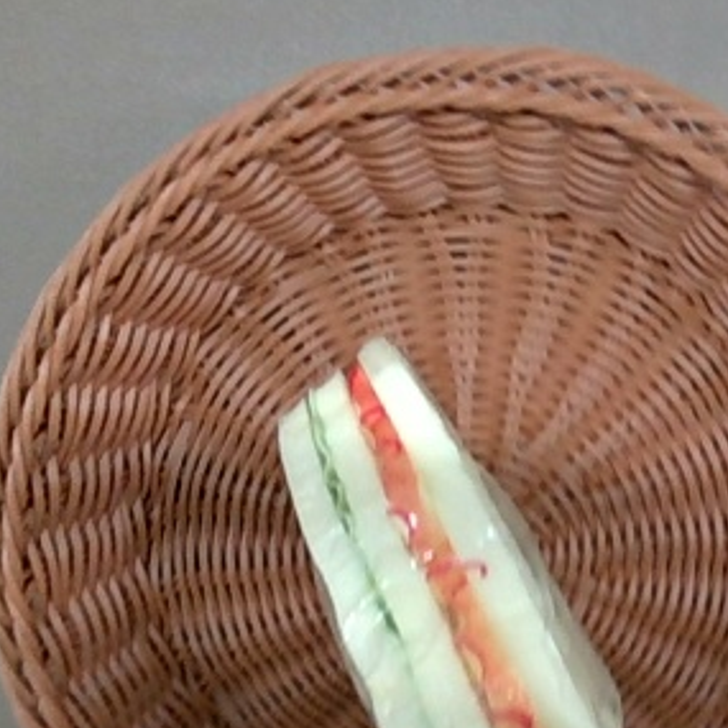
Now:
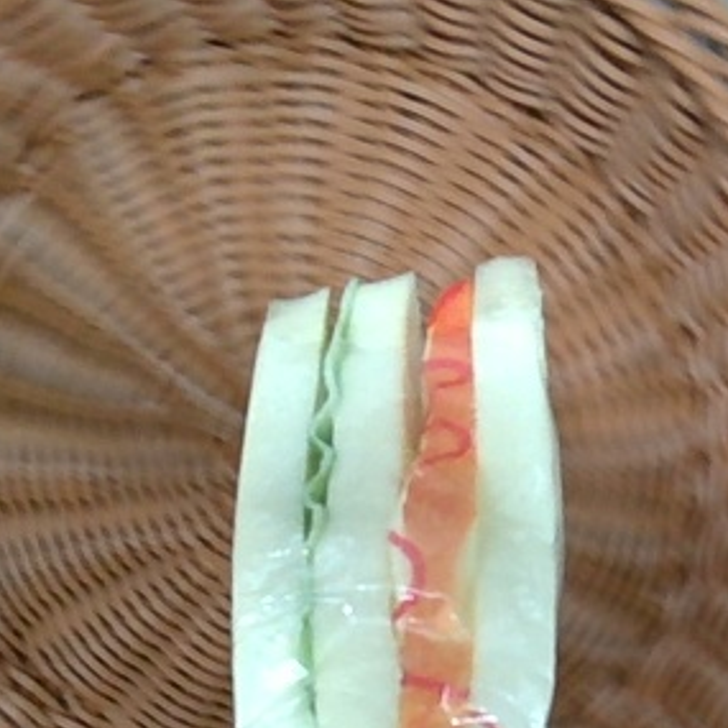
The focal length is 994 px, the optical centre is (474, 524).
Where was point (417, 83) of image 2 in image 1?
[457, 226]
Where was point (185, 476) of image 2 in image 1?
hidden
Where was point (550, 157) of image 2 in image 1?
[580, 244]
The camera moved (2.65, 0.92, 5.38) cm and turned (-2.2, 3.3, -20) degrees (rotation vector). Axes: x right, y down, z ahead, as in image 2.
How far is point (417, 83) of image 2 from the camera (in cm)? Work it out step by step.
Match in image 1: (457, 226)
Lens distortion: small
With the camera's turn undone = (457, 226) rotated by (2.2, -3.3, 20) degrees = (511, 187)
Disparity in y = 187 - 83 = 104 px
Pixels from centre = 187 - 524 = -337 px
Depth = (focal length · move down - pixels from centre · move ahead) / disparity = (994 · 0.92 - (-337) · 5.38) / 104 = (914.48 - (-1813.06)) / 104 = 2727.54 / 104 = 26.2 cm
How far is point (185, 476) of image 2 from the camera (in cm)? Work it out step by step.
Match in image 1: hidden, so can't triangulate
Depth by eye ≈ 28.4 cm
